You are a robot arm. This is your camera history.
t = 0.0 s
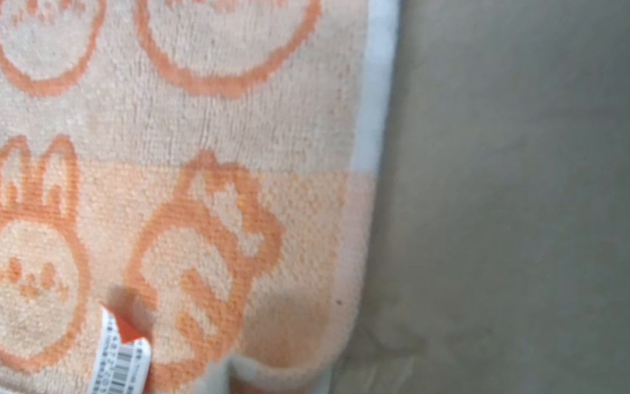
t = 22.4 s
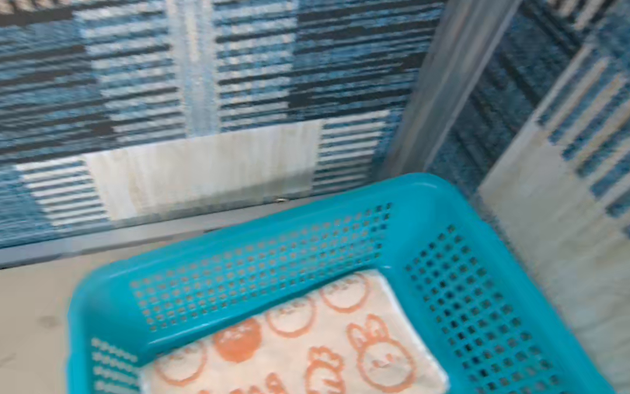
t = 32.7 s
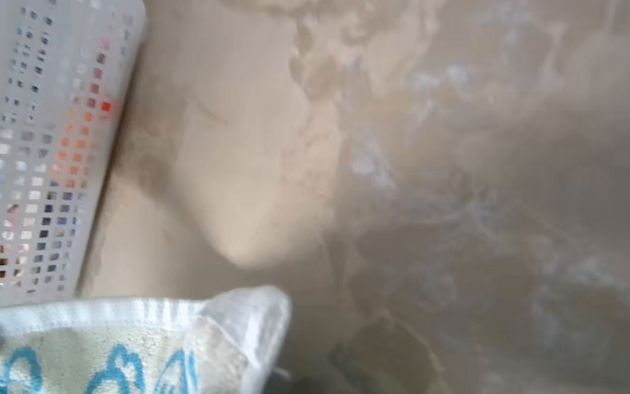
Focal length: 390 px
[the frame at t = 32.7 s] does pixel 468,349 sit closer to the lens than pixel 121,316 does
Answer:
Yes.
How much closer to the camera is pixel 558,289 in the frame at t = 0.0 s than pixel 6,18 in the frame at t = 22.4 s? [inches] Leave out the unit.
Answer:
6.1
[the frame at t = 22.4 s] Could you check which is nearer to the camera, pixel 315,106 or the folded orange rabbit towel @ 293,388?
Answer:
folded orange rabbit towel @ 293,388
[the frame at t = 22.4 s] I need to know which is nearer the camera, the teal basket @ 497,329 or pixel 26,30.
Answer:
pixel 26,30
